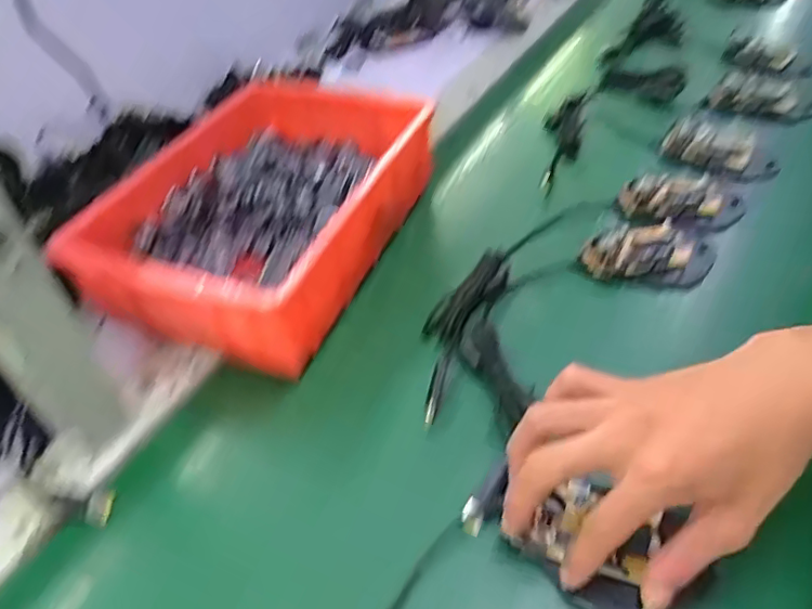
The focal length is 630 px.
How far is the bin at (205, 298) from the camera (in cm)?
53.9
